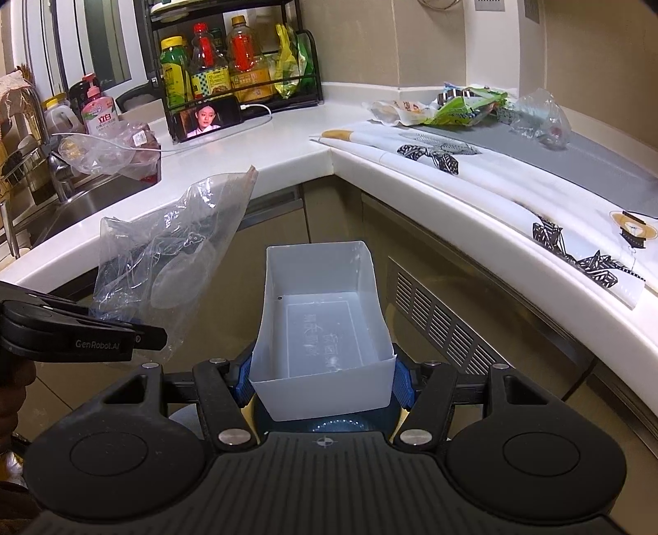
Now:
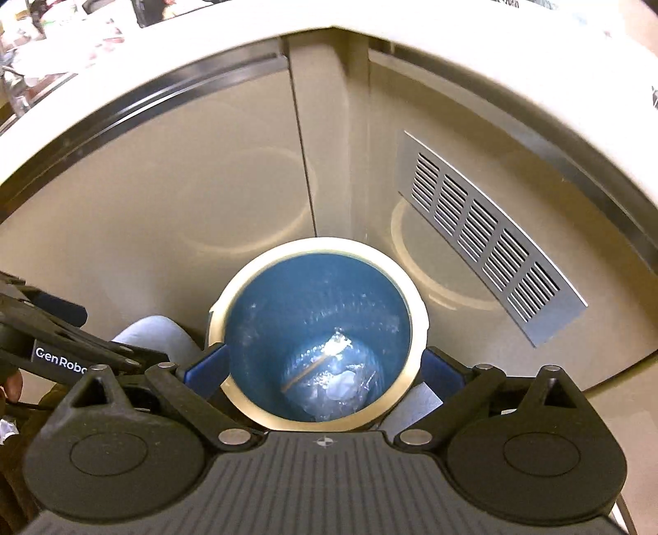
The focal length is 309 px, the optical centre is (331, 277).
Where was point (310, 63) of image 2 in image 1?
[319, 202]
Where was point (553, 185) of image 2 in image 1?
[481, 293]
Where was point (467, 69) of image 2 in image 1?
[421, 221]
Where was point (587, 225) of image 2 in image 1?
[504, 316]
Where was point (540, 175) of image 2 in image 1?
[473, 286]
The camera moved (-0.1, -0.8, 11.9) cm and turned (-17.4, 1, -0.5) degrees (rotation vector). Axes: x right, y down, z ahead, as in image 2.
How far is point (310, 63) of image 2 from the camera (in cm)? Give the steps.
Match in image 1: (319, 202)
Lens distortion: too large to triangulate
Depth by eye ≈ 27.6 cm
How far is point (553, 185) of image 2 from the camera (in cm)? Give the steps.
Match in image 1: (481, 293)
Lens distortion: too large to triangulate
Depth by eye ≈ 15.8 cm
